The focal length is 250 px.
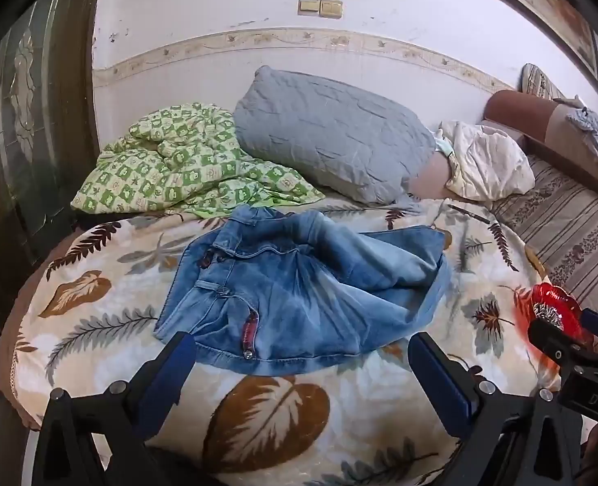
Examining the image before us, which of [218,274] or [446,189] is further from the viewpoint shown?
[446,189]

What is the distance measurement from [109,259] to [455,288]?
0.642 meters

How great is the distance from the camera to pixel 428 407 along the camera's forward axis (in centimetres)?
20.9

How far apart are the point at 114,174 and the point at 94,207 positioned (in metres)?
0.095

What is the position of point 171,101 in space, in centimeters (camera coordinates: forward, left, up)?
(84.4, 54.0, 61.4)

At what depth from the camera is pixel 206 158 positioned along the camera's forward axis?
0.542 meters

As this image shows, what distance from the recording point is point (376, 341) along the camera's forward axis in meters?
0.243

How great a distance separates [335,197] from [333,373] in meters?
0.502

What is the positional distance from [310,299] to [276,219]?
16.3cm

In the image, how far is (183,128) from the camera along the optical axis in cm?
61.3

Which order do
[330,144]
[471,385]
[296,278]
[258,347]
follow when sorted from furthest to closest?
[330,144] > [296,278] > [258,347] > [471,385]

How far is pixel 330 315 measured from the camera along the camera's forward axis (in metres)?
0.279

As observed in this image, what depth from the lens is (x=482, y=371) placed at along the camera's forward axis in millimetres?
234

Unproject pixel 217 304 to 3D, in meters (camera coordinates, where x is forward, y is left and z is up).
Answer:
(0.300, 0.104, -0.076)

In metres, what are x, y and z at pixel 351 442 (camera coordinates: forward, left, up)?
(0.186, -0.052, -0.197)

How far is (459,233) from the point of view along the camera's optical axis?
1.802 feet

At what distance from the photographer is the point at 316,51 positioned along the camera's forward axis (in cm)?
76.0

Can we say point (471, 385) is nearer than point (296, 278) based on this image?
Yes

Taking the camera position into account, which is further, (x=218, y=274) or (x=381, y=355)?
(x=218, y=274)

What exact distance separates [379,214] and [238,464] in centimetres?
57.6

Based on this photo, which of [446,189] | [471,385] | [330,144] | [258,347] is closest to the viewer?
[471,385]

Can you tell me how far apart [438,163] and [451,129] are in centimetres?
20.9

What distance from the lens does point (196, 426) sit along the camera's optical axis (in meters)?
0.188
